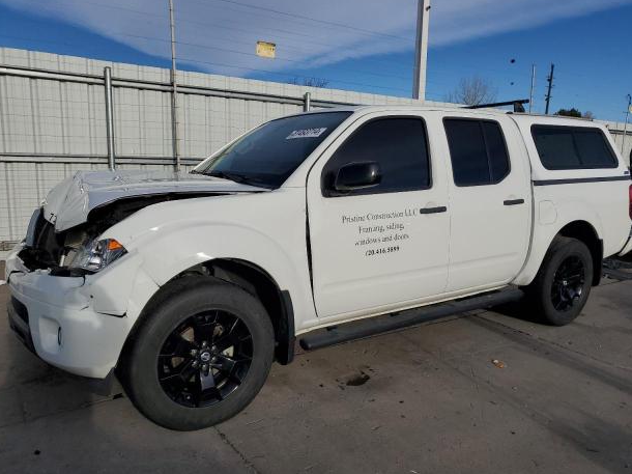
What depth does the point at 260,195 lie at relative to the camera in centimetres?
300

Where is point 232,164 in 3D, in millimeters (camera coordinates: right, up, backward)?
(-643, 559, -3937)

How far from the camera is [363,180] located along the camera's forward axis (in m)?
3.07

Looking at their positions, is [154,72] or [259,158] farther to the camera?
[154,72]

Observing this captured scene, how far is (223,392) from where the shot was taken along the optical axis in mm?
2993

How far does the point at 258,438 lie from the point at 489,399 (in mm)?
1556

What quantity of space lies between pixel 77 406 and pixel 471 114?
11.7 feet

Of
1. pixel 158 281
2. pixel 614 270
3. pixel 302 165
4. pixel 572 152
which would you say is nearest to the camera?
pixel 158 281

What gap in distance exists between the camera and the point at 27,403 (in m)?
3.20

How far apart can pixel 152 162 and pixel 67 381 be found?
16.3 ft

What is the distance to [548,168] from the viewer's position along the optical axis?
4.49 meters

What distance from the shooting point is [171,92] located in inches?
312

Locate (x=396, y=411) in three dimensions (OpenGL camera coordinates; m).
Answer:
(0.50, -1.09, -3.20)

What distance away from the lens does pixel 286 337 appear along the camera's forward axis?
10.3ft

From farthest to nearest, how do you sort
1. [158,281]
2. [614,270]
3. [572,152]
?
[614,270] > [572,152] > [158,281]

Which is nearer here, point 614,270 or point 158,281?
point 158,281

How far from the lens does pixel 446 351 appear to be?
4195mm

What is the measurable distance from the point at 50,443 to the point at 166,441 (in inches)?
24.3

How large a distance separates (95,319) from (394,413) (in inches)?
72.2

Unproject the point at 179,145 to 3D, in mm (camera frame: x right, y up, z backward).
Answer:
(-2151, 1441, -8073)

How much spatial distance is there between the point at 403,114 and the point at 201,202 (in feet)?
5.58

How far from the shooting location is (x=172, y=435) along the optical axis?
9.46 feet
